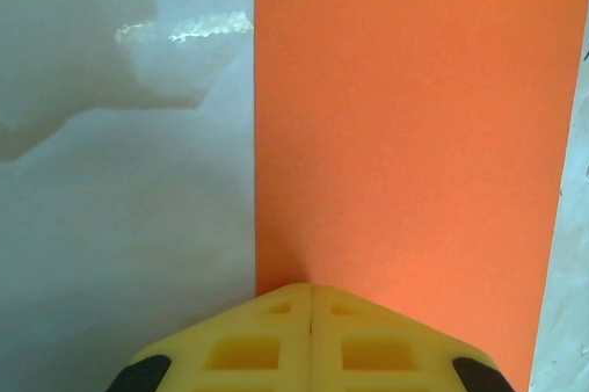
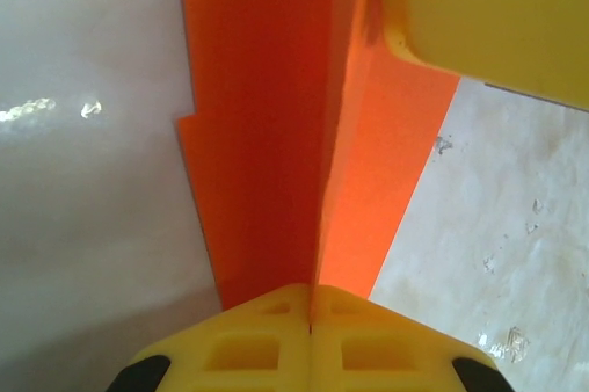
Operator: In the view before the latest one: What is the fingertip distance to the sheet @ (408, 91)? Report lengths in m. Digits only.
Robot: 0.050
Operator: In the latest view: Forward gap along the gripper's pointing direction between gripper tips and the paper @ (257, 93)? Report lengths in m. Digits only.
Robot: 0.020
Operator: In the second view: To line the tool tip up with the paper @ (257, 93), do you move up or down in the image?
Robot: up
